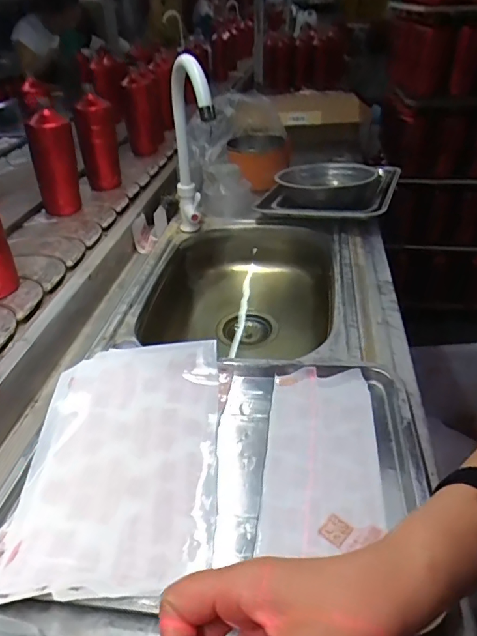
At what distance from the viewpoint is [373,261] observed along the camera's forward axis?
773 millimetres

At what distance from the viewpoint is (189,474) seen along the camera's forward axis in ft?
1.492

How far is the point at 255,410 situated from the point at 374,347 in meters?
0.179

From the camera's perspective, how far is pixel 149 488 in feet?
1.465

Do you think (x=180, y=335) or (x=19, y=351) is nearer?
(x=19, y=351)

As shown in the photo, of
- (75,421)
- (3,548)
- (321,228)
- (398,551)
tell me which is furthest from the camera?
(321,228)

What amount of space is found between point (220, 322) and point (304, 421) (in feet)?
1.108

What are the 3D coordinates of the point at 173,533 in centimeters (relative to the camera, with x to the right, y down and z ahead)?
(-5.7, 18.8, 40.6)

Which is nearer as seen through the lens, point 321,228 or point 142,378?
point 142,378

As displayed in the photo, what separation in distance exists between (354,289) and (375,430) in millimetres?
285

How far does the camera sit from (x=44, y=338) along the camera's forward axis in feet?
2.039

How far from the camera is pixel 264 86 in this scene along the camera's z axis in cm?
215.1

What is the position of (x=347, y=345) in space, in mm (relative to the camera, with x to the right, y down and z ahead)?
(142, 35, 603)

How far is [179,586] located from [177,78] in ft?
2.334

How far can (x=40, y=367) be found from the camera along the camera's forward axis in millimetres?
623

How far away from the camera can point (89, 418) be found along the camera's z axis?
1.703ft

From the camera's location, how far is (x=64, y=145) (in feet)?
2.874

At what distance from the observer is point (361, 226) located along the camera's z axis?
86.7cm

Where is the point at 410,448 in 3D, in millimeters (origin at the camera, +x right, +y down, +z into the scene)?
(164, 124, 442)

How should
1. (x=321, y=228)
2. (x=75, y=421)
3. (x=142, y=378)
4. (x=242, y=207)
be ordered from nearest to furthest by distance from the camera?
(x=75, y=421)
(x=142, y=378)
(x=321, y=228)
(x=242, y=207)

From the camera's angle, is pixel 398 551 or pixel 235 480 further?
pixel 235 480

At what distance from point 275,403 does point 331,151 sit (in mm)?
1026

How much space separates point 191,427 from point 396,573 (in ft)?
1.015
